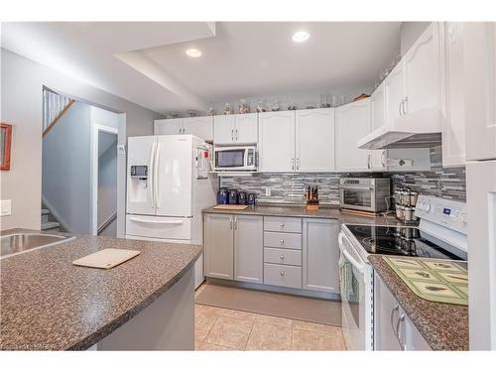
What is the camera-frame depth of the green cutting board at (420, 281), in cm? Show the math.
Edge pixels: (383, 260), (468, 271)
Real span parallel to the image plane: about 34.7 cm
Span in pixels = sqrt((468 - 383)^2 + (271 - 260)^2) = 86 px
Focal length: about 220 px
Distance = focal length * real span / span in pixels = 220 * 34.7 / 86 = 88.8 cm
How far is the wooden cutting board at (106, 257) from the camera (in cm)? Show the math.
Edge pixels: (72, 263), (140, 252)
Real span parallel to the image plane: about 32.3 cm
Span in pixels = sqrt((140 - 72)^2 + (263 - 252)^2) = 69 px
Distance = focal length * real span / span in pixels = 220 * 32.3 / 69 = 103.0 cm
